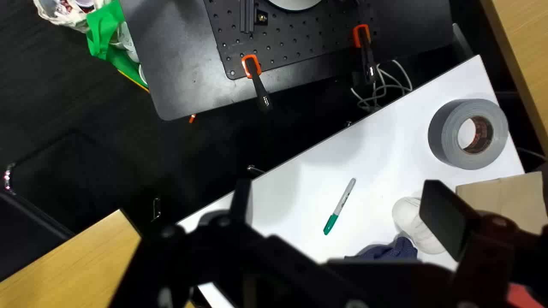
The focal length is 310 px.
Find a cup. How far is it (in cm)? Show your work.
Position in the image: (412, 220)
Opposite edges: (401, 198), (427, 253)
Apparent size = sqrt((427 - 401)^2 + (253 - 198)^2) = 61 px
Physical size: about 11.9 cm
Depth = focal length * physical size / apparent size = 310 * 11.9 / 61 = 60.5 cm
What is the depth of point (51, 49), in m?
1.196
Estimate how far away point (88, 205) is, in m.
1.331
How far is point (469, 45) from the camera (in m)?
1.365
